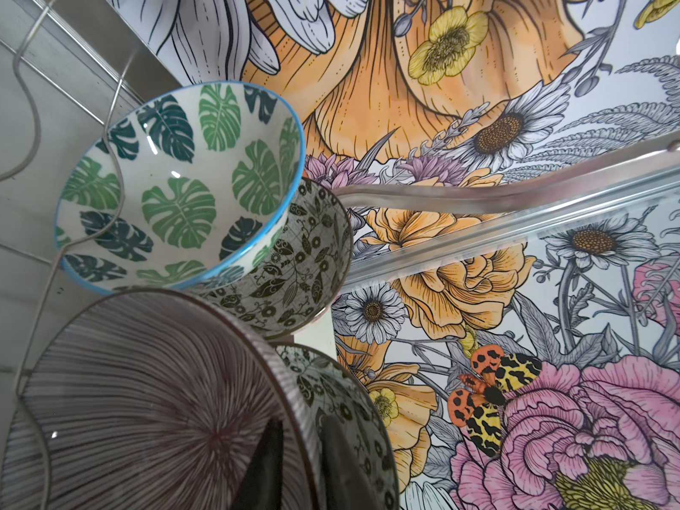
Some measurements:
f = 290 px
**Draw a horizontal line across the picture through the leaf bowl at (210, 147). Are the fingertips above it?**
no

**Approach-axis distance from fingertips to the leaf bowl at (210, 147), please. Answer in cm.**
13.0 cm

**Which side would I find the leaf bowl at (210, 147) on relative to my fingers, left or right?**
left

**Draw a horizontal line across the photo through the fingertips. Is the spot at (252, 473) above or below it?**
below

